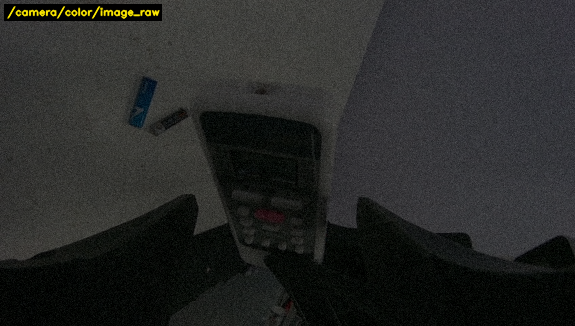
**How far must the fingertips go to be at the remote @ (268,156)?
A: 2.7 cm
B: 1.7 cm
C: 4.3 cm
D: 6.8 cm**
C

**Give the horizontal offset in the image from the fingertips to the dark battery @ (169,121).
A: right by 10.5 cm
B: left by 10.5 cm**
B

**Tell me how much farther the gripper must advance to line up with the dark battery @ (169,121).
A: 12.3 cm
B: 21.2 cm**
A

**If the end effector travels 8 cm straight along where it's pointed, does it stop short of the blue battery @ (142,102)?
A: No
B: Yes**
B

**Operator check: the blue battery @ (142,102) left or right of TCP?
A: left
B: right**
A

